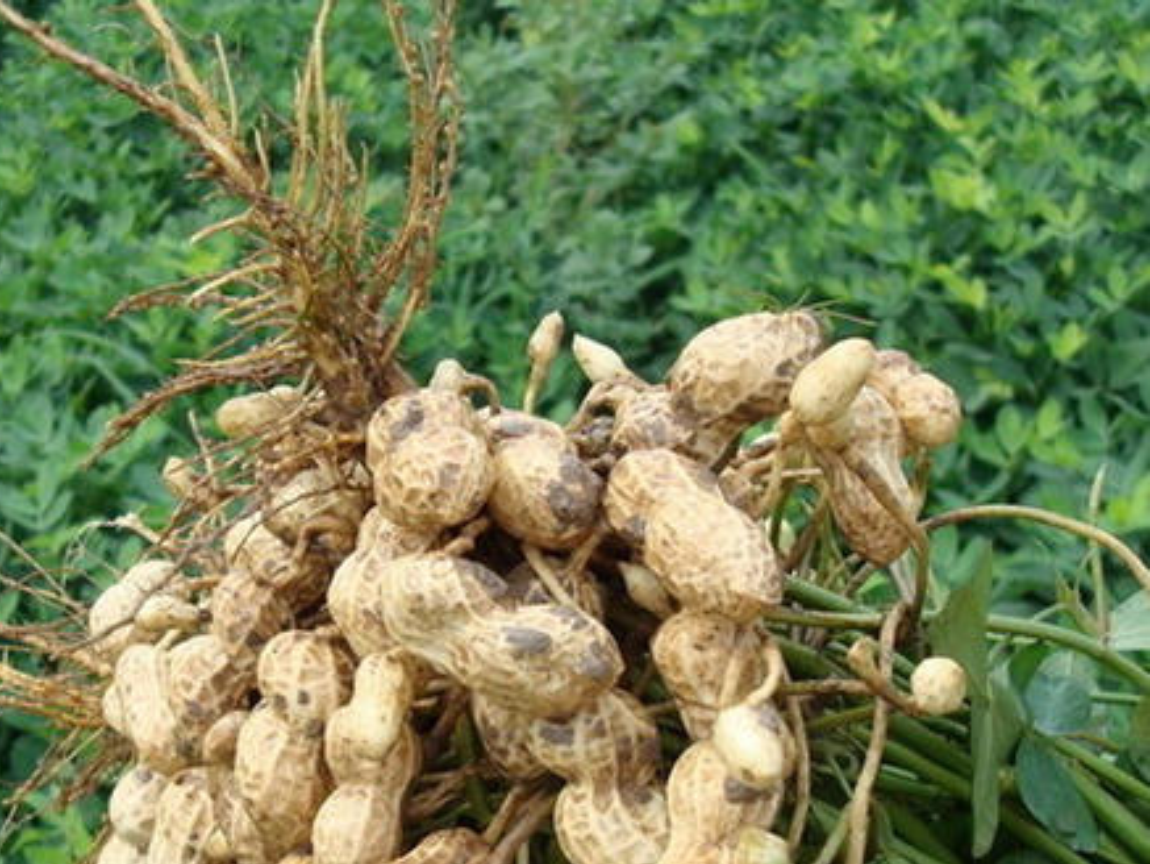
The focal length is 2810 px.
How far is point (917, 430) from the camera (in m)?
0.50
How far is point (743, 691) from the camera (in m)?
0.47
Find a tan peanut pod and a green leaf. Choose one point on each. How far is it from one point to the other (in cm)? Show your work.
Tan peanut pod: pixel (693, 536), depth ~ 46.6 cm
Green leaf: pixel (975, 659), depth ~ 50.1 cm
Offset across the image ~ 5.7 cm
Depth offset = 50.1 - 46.6 = 3.5 cm
Straight-line distance = sqrt(offset across the image**2 + depth offset**2) = sqrt(5.7**2 + 3.5**2) = 6.7 cm
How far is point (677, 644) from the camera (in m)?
0.47
